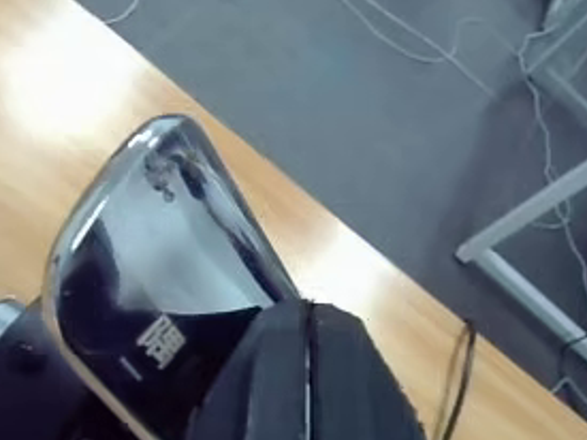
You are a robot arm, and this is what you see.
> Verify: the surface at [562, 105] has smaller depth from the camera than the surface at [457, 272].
nope
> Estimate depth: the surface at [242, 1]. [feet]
about 6.6 feet
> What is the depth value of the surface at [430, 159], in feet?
about 6.9 feet
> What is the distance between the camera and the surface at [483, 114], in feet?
about 8.0 feet
